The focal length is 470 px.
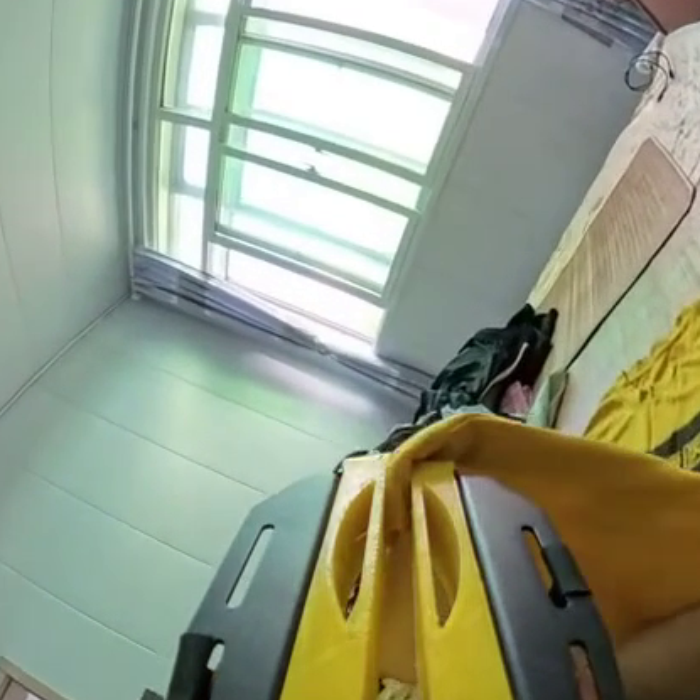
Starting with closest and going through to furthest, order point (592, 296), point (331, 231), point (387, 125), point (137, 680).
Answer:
point (592, 296), point (137, 680), point (387, 125), point (331, 231)

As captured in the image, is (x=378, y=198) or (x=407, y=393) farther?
(x=407, y=393)

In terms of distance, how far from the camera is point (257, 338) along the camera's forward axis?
3.736 meters

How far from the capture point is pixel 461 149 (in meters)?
2.488

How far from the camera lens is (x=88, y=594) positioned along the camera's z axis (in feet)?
7.215

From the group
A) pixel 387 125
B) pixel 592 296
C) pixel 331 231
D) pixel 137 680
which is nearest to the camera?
pixel 592 296

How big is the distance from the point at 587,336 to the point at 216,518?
2.429 meters

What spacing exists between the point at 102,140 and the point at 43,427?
6.417 feet

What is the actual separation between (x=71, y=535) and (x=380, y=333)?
247.5 cm

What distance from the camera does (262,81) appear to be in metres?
2.799

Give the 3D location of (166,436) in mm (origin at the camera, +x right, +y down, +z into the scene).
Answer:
(-1258, 530, 3043)

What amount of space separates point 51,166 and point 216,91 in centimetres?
110.0

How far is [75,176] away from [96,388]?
4.828ft

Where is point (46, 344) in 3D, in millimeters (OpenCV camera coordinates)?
(-2233, -156, 3138)

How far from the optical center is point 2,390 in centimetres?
279.6

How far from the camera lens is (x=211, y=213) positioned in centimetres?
343.3

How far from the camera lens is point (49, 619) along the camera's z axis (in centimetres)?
203.2

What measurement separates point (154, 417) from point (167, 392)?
0.768 feet

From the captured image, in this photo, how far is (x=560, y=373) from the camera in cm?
108.9

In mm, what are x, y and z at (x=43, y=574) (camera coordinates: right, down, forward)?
(-1841, 1161, 2200)

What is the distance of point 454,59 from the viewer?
2276 millimetres

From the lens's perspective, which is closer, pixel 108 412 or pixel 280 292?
pixel 108 412
